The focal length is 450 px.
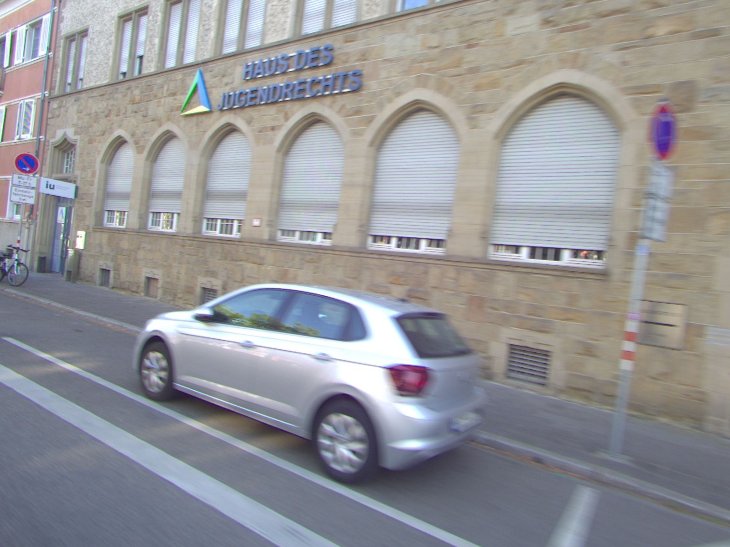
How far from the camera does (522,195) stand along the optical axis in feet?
25.0

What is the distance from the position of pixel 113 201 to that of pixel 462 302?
1282 cm

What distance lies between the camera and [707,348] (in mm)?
5758

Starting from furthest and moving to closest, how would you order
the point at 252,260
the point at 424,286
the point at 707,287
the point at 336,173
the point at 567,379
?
the point at 252,260 → the point at 336,173 → the point at 424,286 → the point at 567,379 → the point at 707,287

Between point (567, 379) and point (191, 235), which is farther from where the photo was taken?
point (191, 235)

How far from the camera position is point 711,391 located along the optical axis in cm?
570

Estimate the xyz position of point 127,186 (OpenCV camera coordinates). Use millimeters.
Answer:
(-7579, -2688, 14994)

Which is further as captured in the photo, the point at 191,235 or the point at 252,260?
the point at 191,235

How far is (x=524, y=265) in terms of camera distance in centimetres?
717

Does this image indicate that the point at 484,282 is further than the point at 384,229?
No

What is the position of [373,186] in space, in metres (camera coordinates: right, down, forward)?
(0.19, -1.74, 9.37)

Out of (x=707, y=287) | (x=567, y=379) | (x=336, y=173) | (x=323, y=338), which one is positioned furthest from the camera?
(x=336, y=173)

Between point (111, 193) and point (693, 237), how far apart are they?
16190 mm

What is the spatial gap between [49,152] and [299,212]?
42.2ft

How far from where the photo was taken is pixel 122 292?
46.8ft

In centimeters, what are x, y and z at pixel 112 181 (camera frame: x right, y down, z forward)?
(-832, -292, 1553)

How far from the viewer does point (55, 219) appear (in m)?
18.0

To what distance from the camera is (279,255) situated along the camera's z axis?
10.5m

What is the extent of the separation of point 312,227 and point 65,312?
5.77m

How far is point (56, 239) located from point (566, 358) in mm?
18689

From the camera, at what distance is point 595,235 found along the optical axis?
6918 mm

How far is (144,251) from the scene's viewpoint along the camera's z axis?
13.7 meters

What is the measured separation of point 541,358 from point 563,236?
1929mm
